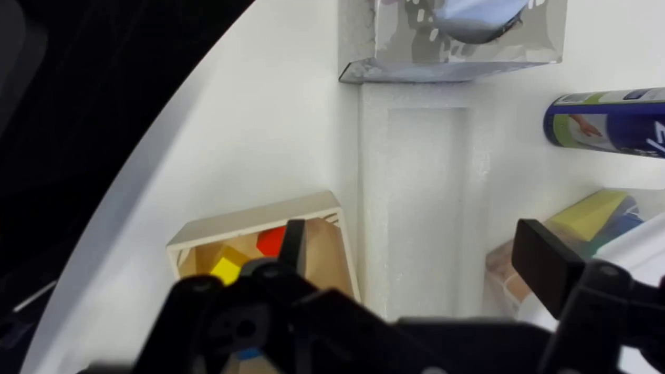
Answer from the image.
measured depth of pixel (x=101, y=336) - 34 cm.
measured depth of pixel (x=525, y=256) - 15 cm.
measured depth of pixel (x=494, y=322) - 10 cm.
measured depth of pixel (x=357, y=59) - 24 cm.
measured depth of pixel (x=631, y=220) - 33 cm.
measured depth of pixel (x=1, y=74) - 29 cm.
